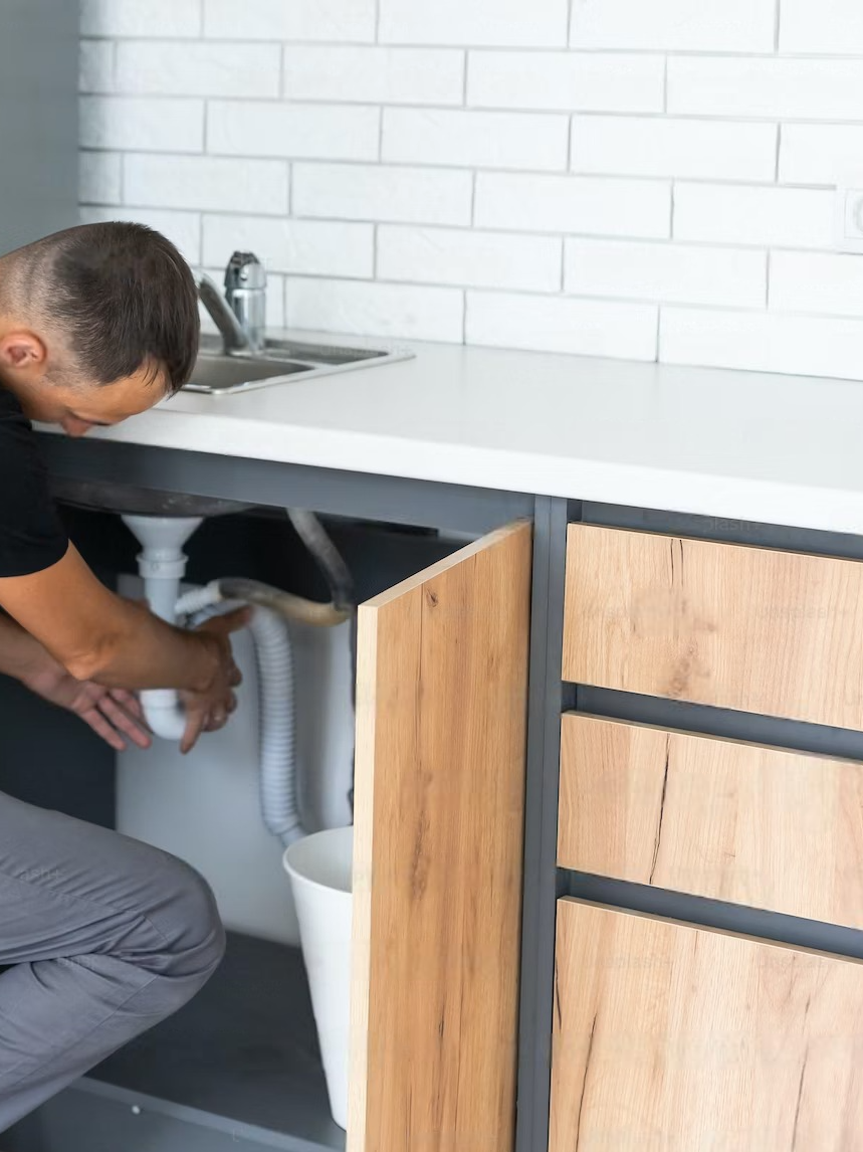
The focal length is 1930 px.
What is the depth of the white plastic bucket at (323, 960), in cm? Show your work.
Edge pixels: (336, 828), (336, 1124)
Physical size ≈ 33.2 cm
Size in pixels = 1124 − 828 = 296 px
Distance from the camera = focal length × physical size / size in pixels = 1930 × 33.2 / 296 = 216.5 cm
